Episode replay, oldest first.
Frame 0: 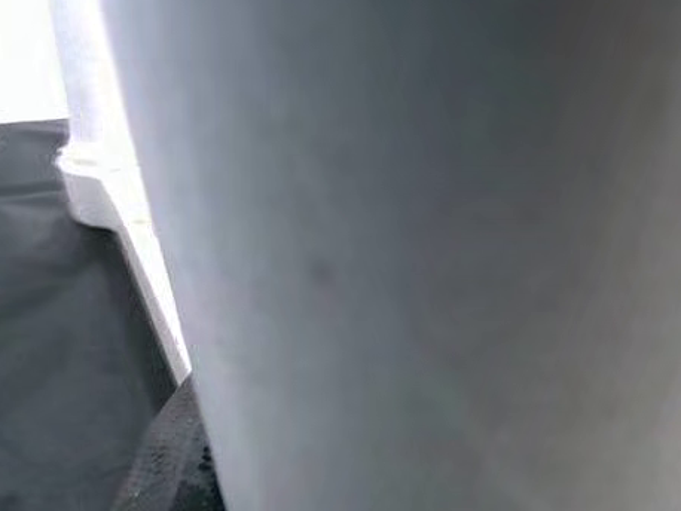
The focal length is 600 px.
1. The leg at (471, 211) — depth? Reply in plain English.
Estimated at 4.6 centimeters.
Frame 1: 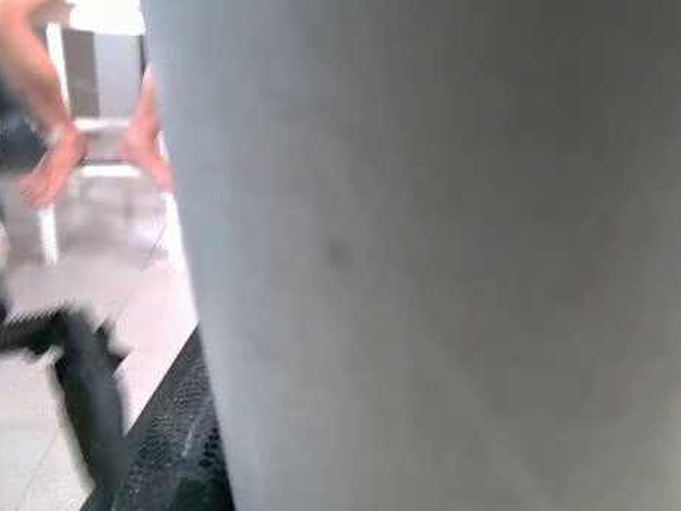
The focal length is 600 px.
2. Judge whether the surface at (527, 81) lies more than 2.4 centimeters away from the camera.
yes
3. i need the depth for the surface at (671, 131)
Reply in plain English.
About 4.3 centimeters from the camera.
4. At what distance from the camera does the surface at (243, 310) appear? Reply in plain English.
About 5.8 centimeters.
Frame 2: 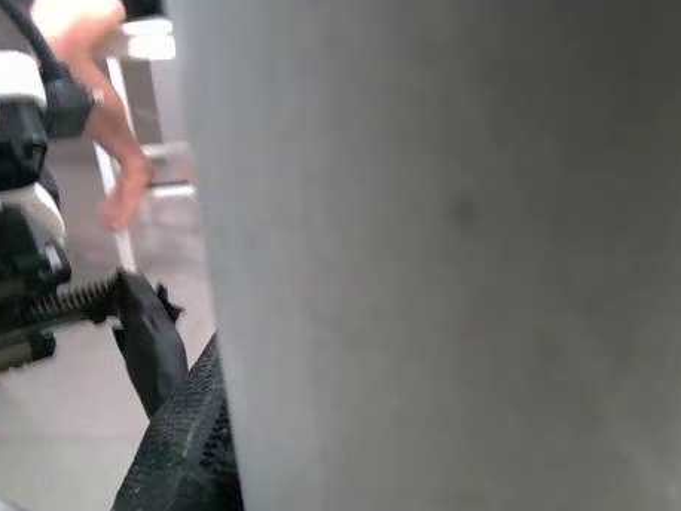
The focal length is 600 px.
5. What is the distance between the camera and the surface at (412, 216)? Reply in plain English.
Roughly 4.7 centimeters.
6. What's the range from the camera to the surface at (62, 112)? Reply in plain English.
I'd say 18.4 centimeters.
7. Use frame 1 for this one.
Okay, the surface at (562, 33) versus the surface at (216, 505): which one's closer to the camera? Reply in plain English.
The nearer one is the surface at (562, 33).
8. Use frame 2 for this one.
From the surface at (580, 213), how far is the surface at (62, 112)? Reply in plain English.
Close to 17.7 centimeters.
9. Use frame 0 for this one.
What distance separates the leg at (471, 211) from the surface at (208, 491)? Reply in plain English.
4.4 centimeters or so.
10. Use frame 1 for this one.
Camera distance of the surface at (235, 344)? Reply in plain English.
It's roughly 6.1 centimeters from the lens.
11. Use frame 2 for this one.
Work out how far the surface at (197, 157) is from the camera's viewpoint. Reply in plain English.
The surface at (197, 157) sits about 5.6 centimeters away.
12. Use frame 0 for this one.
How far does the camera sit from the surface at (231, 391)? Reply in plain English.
The surface at (231, 391) sits about 6.3 centimeters away.
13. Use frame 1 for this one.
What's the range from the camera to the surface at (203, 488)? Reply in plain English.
Somewhere near 6.4 centimeters.
